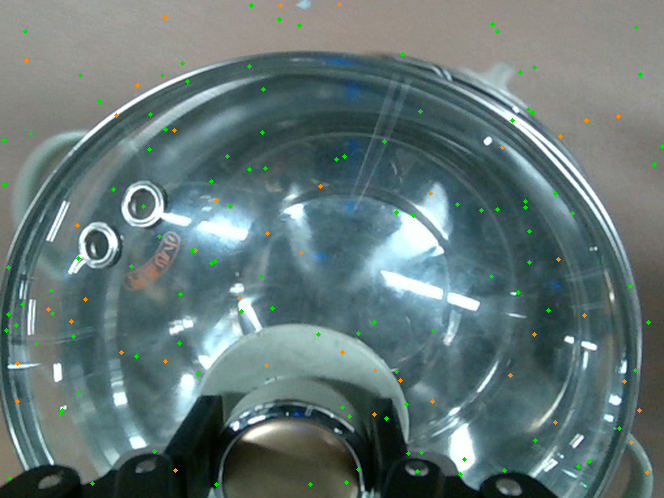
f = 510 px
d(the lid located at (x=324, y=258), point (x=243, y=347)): 61mm
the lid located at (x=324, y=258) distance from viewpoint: 205mm
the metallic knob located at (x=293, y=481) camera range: 134mm
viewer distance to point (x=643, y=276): 323mm
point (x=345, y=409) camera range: 141mm
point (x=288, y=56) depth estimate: 170mm
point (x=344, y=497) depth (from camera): 134mm
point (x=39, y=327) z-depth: 195mm
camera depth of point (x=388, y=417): 145mm
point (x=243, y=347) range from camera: 156mm
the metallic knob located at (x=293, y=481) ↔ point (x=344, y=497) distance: 14mm
